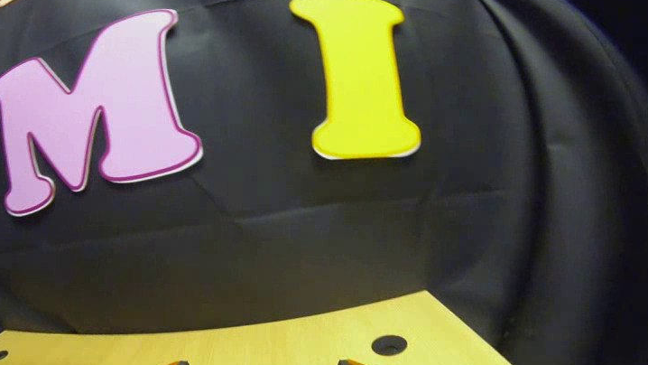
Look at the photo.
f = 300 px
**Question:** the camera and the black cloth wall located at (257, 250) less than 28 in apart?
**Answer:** yes

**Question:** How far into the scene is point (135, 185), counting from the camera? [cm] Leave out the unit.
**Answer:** 34.1

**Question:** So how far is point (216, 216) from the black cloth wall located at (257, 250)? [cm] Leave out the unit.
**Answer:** 8.6

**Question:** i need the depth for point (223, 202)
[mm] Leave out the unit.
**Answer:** 382

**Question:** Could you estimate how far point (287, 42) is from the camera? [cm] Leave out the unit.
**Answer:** 36.5

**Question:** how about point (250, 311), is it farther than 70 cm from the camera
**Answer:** no

